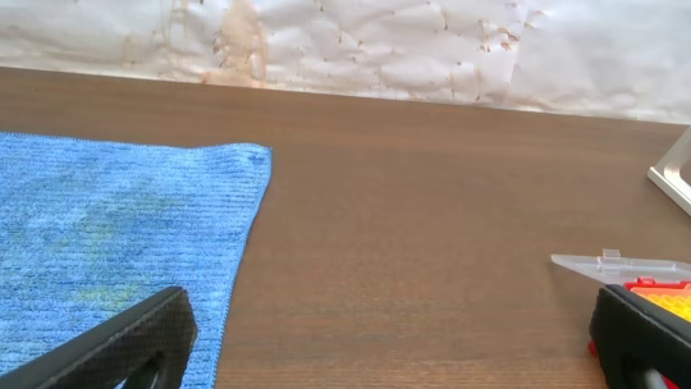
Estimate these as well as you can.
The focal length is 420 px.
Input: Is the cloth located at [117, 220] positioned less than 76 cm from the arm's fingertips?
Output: yes
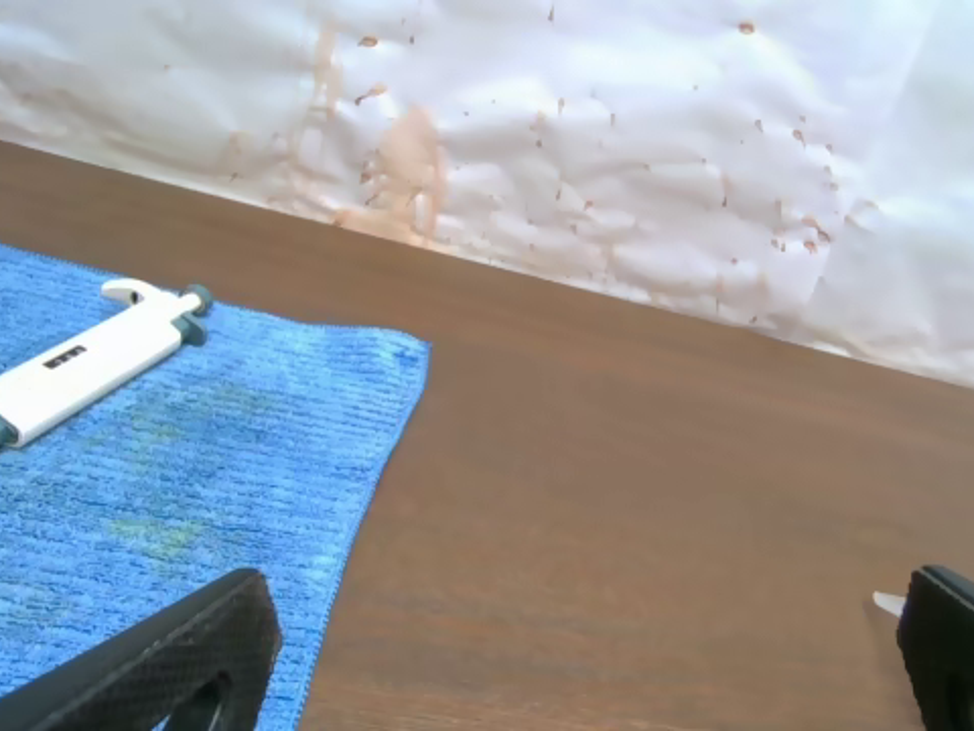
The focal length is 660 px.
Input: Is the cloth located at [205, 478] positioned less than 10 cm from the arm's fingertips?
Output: no
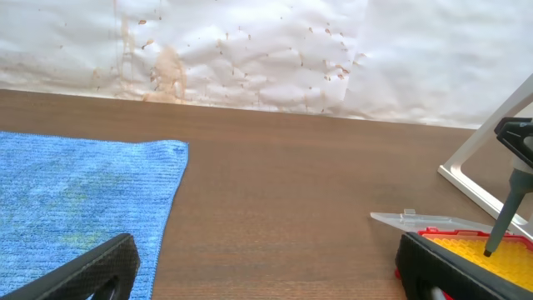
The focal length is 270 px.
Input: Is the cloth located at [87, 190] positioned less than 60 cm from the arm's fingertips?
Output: yes
